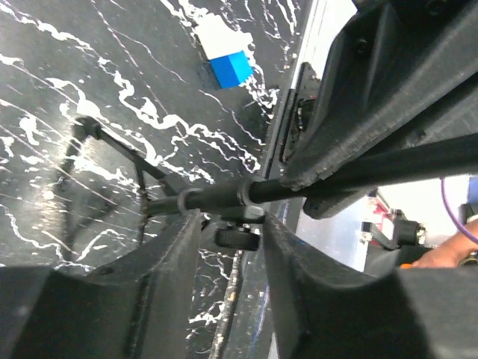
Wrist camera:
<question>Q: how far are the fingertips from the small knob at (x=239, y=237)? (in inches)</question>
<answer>approx. 0.4 inches</answer>
